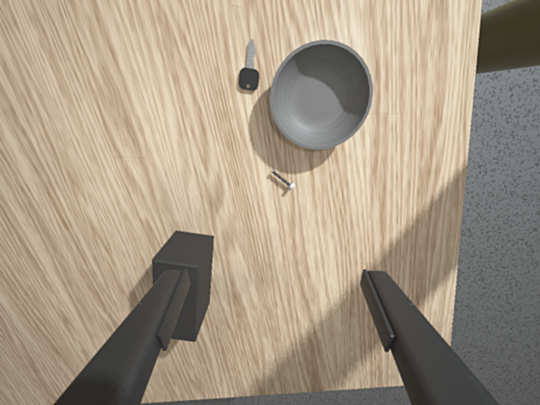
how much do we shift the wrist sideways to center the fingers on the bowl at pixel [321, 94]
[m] Right by 0.048 meters.
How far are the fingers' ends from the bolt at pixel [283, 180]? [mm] 205 millimeters.
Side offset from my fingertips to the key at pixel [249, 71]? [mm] Left by 25 millimeters.
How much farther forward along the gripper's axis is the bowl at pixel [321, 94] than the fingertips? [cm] 21.2 centimeters.
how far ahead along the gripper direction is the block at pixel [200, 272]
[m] 0.136 meters.
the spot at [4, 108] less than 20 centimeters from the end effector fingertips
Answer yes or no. No.
